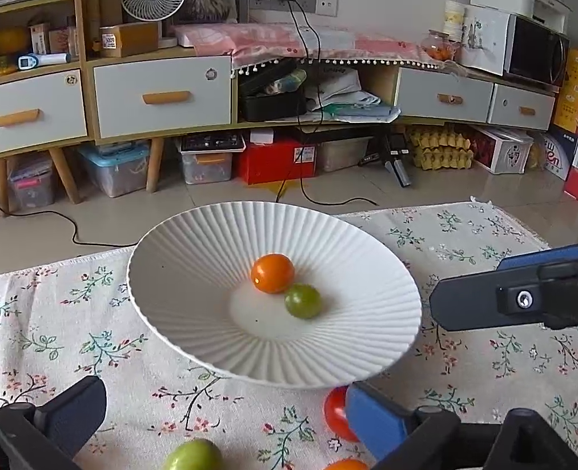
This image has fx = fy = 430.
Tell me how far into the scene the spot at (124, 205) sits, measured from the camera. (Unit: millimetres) The spot at (124, 205) sits about 1112 millimetres away.
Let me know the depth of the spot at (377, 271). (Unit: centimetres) Close to 33.5 centimetres.
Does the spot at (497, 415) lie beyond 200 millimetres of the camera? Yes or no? Yes
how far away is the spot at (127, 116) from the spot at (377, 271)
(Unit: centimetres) The distance is about 89.5 centimetres.
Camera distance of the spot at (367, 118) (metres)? Close to 1.244 metres.
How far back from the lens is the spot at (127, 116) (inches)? About 39.8 inches from the camera.
